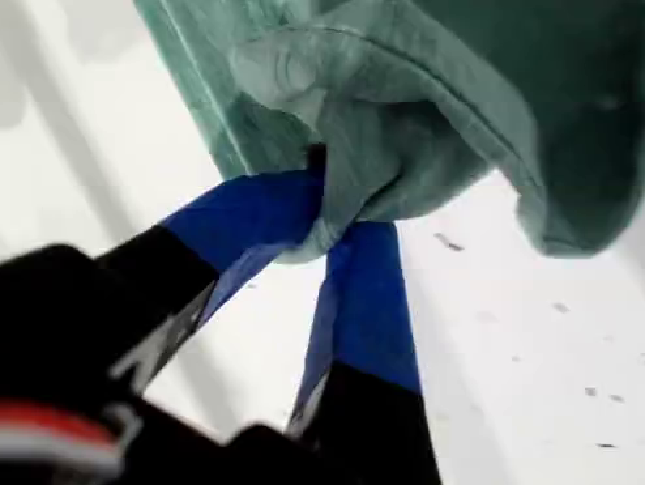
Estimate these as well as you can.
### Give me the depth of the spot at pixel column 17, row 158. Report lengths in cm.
36 centimetres.

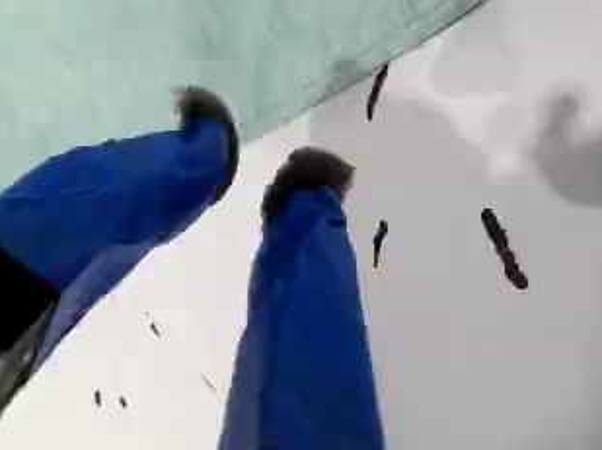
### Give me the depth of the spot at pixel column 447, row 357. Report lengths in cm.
19 centimetres.

